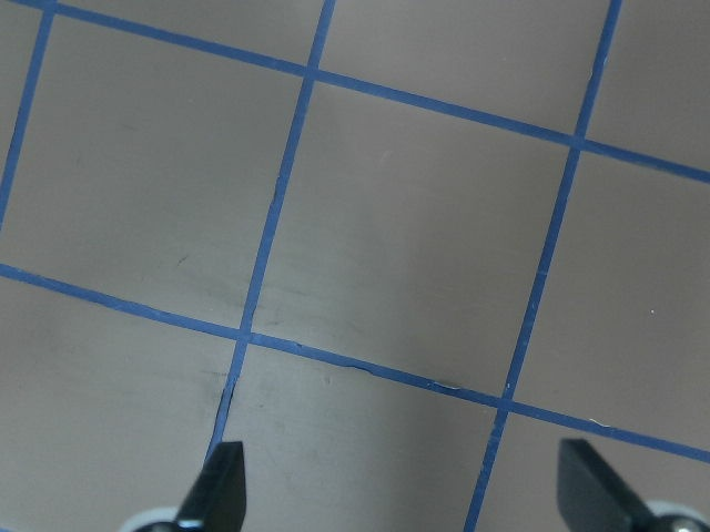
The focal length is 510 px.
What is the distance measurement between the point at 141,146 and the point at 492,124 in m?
0.311

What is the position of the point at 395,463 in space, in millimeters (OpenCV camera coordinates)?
(32, 179, 462)

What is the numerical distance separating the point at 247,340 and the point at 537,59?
0.356m

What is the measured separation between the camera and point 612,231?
1.479 ft

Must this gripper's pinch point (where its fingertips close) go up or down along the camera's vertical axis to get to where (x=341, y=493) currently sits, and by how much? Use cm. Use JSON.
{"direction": "down", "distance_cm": 14.9}

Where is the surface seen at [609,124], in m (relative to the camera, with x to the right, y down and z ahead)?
(0.218, -0.123, 0.448)

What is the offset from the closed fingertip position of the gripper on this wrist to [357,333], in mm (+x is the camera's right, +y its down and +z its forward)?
(-14, 2, 298)

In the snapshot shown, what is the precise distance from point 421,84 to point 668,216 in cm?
24.6

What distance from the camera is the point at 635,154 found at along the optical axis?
0.448 meters

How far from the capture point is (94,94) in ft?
1.496

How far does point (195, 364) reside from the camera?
46.3 centimetres

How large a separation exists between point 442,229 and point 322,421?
203 mm

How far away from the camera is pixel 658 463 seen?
45.7 centimetres

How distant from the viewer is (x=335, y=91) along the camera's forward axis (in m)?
0.451

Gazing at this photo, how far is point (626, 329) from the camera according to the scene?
45.4 cm

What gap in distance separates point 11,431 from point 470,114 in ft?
1.659

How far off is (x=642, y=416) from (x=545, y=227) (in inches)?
7.48

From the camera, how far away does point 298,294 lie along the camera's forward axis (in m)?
0.459

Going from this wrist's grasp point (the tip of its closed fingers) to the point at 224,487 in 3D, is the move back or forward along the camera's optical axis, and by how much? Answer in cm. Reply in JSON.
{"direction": "back", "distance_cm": 3.6}

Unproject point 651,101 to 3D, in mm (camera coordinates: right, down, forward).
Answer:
(255, -143, 446)

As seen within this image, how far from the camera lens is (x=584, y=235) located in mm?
452

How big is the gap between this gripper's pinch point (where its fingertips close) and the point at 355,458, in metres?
0.324
